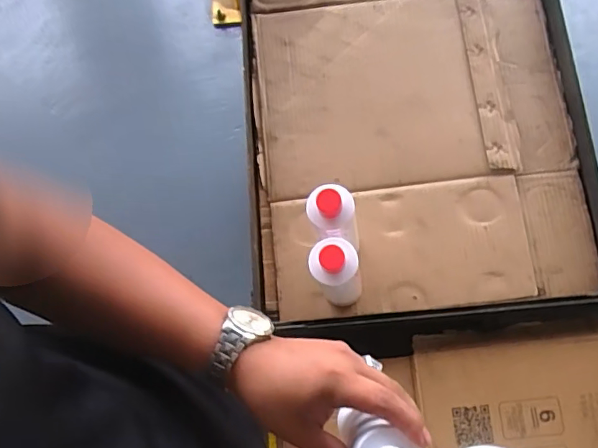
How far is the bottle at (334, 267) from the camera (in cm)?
55.7
